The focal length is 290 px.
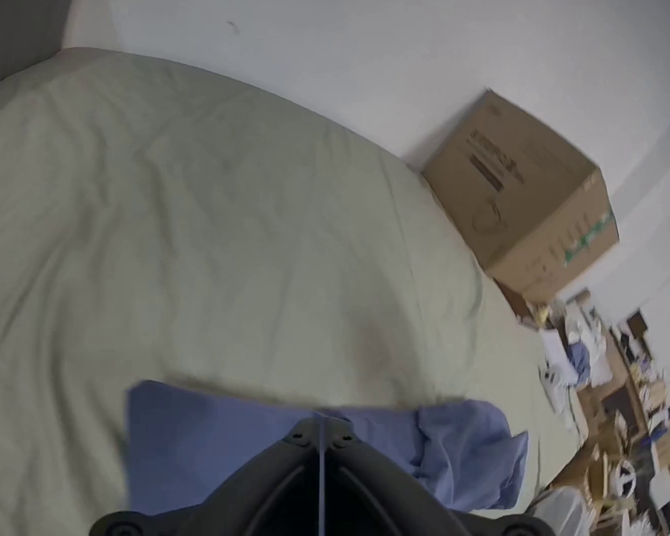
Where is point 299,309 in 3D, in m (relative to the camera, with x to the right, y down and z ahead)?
(-0.039, 0.046, 0.310)

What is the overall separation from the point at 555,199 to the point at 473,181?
1.106 ft

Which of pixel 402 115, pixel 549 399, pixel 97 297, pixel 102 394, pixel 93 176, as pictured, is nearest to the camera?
pixel 102 394

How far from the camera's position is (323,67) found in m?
0.842

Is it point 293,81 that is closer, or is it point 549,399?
point 549,399

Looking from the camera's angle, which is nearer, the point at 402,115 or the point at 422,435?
the point at 422,435

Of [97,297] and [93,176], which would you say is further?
[93,176]

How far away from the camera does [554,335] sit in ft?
2.816

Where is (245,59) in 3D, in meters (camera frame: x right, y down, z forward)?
(-0.285, -0.701, 0.765)

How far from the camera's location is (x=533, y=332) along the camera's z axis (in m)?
0.797

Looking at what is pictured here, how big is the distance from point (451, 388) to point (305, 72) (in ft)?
3.315

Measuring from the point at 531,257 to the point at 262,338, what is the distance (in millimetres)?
886

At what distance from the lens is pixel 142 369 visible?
179 millimetres

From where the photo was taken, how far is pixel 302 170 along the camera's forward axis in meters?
0.544

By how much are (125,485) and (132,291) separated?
0.532 ft

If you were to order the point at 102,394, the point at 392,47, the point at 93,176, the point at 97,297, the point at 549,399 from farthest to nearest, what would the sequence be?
the point at 392,47
the point at 549,399
the point at 93,176
the point at 97,297
the point at 102,394

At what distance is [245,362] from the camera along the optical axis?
23.5 centimetres

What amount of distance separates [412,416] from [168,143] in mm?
512

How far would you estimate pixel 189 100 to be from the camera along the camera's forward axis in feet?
1.710

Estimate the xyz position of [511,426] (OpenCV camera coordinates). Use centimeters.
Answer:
(32.7, 27.8, 40.2)

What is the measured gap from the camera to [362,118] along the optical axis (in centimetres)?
101.1

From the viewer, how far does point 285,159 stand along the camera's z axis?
538mm

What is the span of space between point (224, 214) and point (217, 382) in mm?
215
